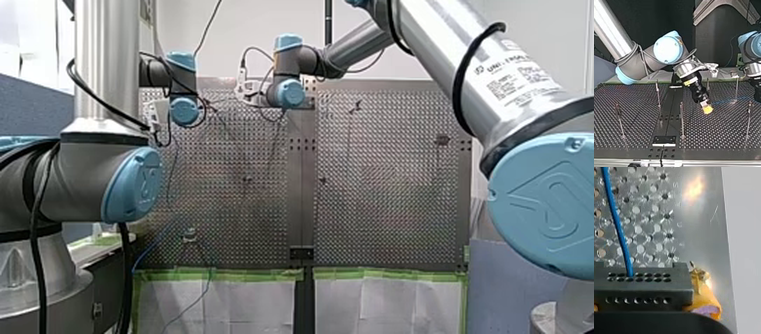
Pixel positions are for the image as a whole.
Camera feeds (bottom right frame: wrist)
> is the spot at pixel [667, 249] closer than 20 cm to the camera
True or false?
False
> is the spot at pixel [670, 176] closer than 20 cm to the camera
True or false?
False
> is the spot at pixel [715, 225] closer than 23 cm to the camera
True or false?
False
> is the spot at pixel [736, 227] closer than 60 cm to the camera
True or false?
True
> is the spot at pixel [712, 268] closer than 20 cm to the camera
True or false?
False
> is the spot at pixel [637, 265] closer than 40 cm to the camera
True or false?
True
